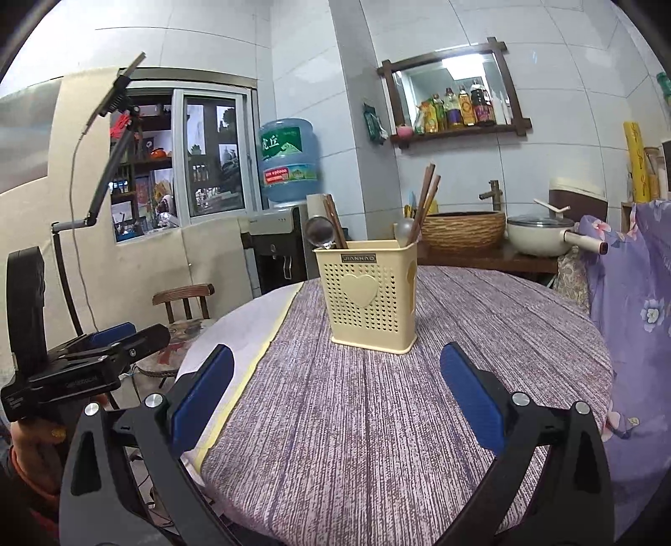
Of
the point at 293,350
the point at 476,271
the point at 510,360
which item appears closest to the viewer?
the point at 510,360

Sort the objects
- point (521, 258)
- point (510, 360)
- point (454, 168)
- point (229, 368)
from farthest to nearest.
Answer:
point (454, 168), point (521, 258), point (510, 360), point (229, 368)

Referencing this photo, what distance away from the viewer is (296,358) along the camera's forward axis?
0.375m

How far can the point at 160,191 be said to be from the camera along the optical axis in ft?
3.237

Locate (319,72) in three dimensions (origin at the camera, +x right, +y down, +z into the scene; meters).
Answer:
(-0.084, -1.005, 1.018)

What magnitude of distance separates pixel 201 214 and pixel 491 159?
4.674 feet

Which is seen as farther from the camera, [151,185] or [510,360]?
[151,185]

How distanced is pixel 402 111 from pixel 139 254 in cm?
146.8

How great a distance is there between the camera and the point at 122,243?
738mm

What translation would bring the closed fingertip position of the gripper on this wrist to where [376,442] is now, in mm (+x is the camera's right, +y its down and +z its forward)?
(37, 126, 74)

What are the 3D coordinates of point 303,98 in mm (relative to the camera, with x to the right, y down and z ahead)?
(-168, -901, 1124)

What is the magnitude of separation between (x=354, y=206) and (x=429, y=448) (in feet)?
3.457

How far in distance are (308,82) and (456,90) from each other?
764mm

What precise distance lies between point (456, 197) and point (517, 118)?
1.800 feet

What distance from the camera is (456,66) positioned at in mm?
937

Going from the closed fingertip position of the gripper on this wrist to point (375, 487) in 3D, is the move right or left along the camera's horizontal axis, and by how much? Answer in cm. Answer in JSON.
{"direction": "right", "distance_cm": 3.1}

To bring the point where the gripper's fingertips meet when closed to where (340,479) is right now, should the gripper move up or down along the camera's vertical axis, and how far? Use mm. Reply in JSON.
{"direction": "down", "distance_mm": 139}

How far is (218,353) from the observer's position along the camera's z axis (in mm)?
98

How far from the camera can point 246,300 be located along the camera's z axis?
1.216 metres

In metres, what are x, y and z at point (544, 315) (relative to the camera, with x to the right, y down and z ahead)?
(0.381, 0.081, 0.353)

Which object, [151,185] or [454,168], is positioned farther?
[454,168]

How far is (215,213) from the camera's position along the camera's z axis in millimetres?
1122

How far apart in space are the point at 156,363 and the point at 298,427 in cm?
58.4

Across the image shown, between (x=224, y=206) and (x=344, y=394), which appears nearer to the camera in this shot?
(x=344, y=394)

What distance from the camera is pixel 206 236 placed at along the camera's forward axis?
3.419 ft

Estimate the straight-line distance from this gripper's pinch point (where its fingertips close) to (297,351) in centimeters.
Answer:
28.7

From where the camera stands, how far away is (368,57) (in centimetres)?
110.7
